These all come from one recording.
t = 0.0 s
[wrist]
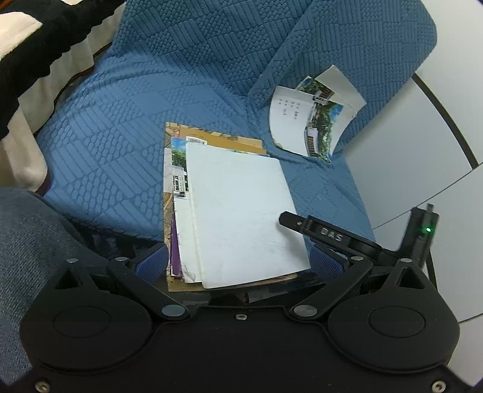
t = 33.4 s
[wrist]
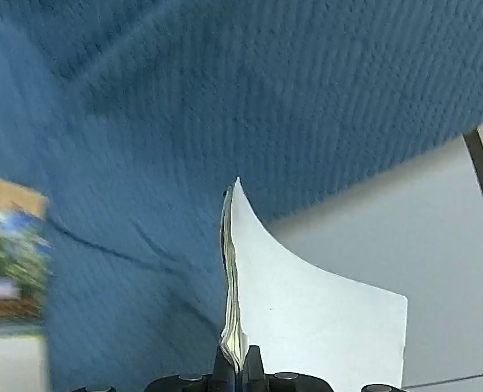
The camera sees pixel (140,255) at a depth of 48.2cm.
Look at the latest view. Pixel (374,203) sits 68.6cm from the camera.
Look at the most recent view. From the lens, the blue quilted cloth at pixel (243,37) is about 43.0cm away.
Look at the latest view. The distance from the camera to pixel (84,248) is 42.6cm.
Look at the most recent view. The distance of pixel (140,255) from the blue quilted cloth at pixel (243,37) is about 26.8cm.
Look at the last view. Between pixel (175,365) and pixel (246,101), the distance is 32.0cm.
